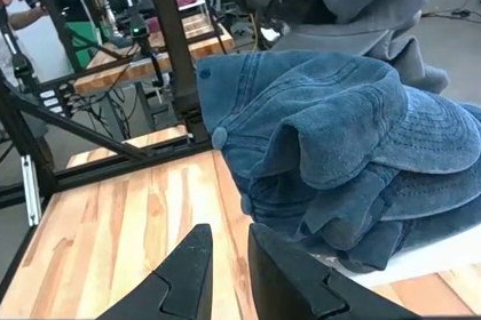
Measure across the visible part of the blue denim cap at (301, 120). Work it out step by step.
Physical size ≈ 20.7 cm
Endpoints: (204, 120), (472, 120)
Size in pixels = 472 − 204 = 268 px
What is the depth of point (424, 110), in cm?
25.7
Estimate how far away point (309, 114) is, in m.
0.195
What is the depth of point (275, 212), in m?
0.286
